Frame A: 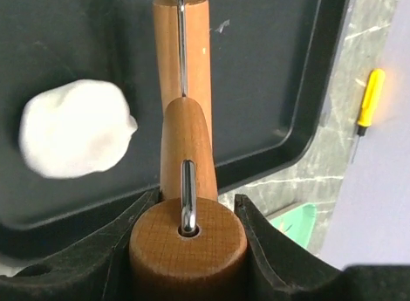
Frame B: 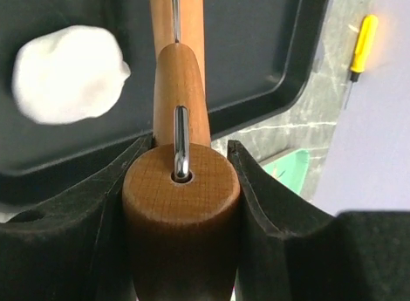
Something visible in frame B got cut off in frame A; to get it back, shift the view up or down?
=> down
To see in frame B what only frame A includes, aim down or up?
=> up
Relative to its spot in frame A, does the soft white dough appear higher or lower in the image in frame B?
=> higher
